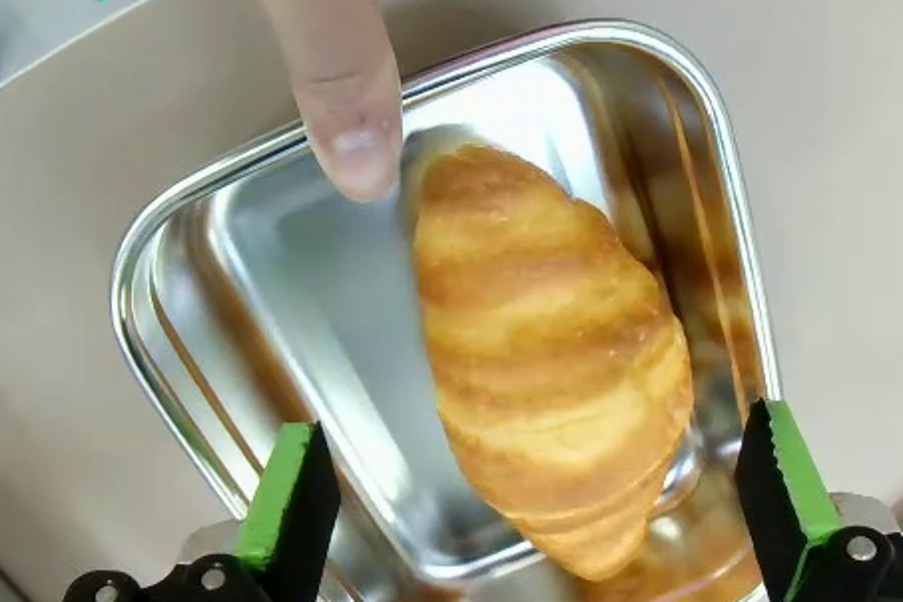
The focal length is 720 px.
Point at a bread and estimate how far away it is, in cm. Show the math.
Location: (555, 343)
Edge pixels: (436, 378), (683, 334)
Span in the image = sqrt((683 - 436)^2 + (378 - 334)^2) = 251 px
Actual span: about 6.2 cm
Depth = focal length * actual span / span in the image = 720 * 6.2 / 251 = 17.8 cm
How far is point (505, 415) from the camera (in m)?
0.16
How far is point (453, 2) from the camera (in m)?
0.17
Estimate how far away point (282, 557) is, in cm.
10.7
